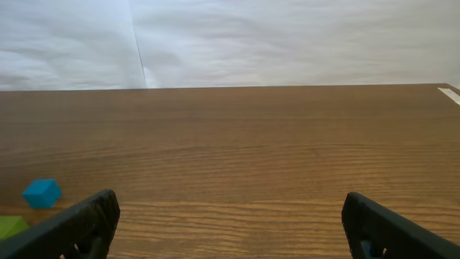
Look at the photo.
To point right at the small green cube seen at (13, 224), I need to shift 9.5 inches to the left and 5.4 inches down.
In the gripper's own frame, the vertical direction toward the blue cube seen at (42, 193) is down.
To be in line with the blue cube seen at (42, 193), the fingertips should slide 9.6 inches to the left.
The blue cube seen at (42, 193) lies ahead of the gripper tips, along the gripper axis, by 5.8 inches.
